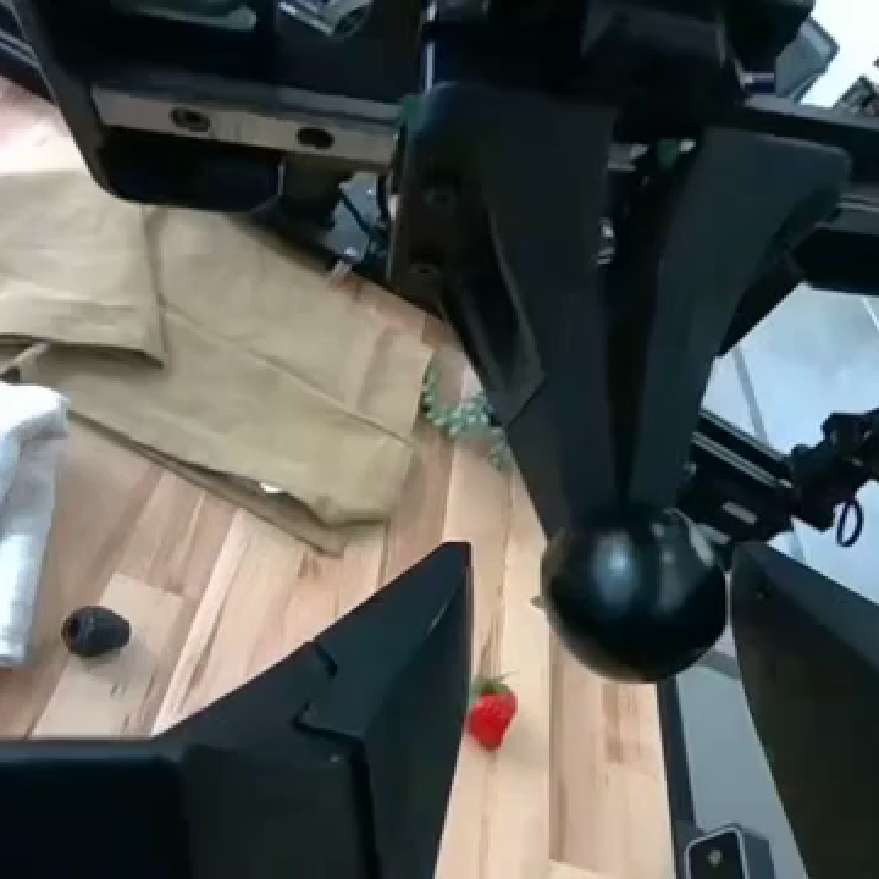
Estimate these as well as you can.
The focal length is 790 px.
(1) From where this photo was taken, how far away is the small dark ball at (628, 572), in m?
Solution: About 0.101 m.
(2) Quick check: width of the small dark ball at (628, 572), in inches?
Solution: About 0.9 in.
